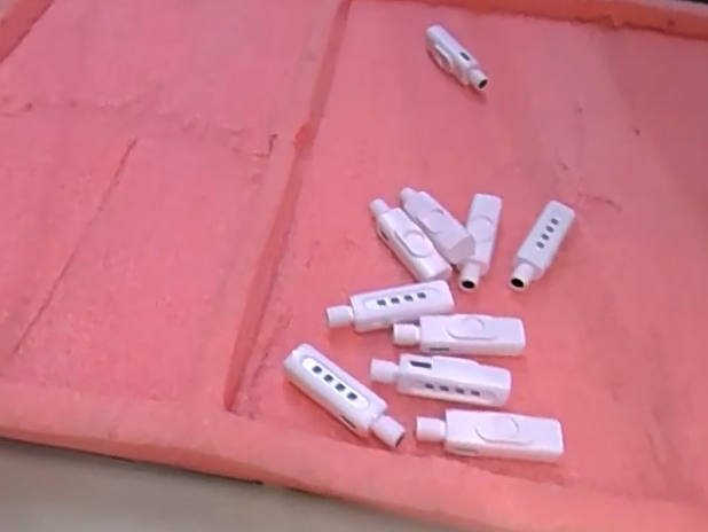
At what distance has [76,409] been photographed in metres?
0.252

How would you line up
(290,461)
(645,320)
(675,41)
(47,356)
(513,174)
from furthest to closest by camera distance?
(675,41) → (513,174) → (645,320) → (47,356) → (290,461)

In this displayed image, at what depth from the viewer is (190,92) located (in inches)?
15.35

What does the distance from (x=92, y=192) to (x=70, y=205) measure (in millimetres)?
13

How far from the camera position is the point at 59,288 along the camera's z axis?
0.307 m

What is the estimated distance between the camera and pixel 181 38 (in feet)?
1.363

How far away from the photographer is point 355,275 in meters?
0.327

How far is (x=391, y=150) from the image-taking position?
1.255 feet

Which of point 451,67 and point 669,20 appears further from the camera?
point 669,20

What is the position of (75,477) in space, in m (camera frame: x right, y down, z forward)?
(-0.112, 0.085, 0.269)

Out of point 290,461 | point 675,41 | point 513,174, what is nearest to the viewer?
point 290,461

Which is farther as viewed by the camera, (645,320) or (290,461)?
(645,320)

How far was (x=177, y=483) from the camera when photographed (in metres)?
0.266

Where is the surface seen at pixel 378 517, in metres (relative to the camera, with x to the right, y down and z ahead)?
(0.010, 0.098, 0.262)

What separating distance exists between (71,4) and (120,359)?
0.962 feet

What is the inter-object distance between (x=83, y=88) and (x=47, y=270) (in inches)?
5.21

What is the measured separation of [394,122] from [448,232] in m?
0.106

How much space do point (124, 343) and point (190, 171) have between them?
0.109 metres

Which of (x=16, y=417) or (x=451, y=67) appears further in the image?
(x=451, y=67)

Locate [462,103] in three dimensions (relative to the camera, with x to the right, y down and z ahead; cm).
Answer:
(6.7, -10.0, 41.6)

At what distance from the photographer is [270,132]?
365 mm

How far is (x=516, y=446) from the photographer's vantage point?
0.259m

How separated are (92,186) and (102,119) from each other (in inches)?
2.14
